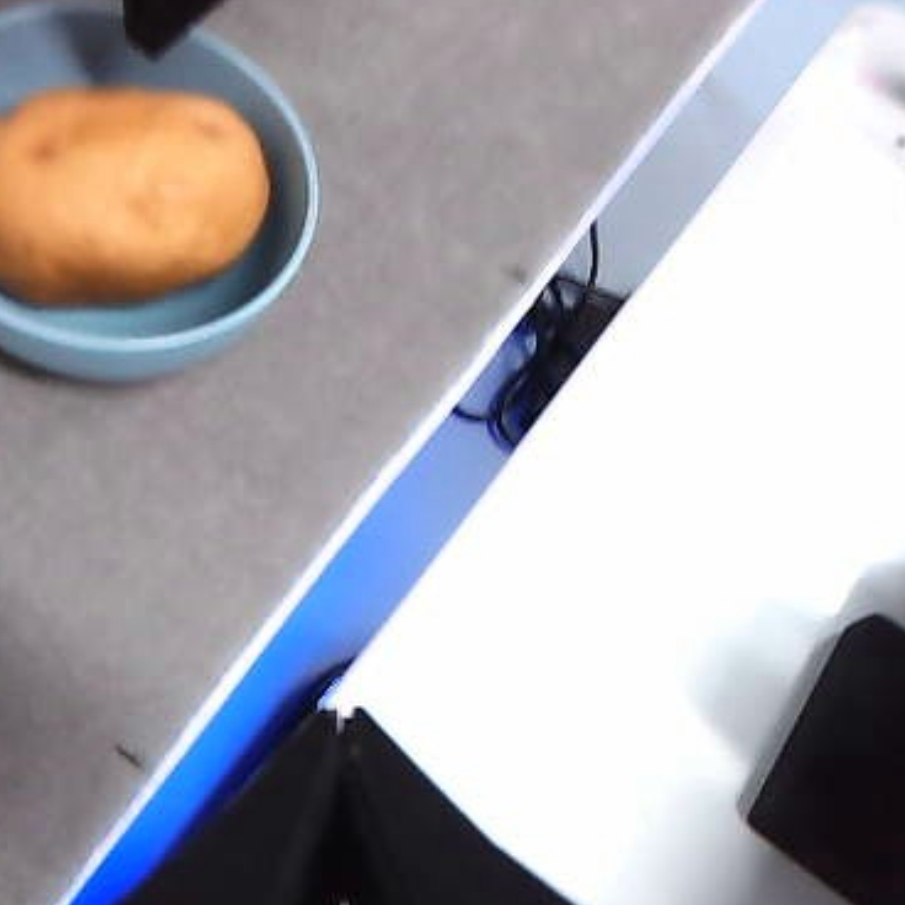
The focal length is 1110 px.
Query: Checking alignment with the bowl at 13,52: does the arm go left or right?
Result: It's left for the bowl at 13,52.
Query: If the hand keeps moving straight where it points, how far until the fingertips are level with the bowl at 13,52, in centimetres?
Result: 25.9 cm.
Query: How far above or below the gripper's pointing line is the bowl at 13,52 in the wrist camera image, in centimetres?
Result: Approximately 8.5 cm up.
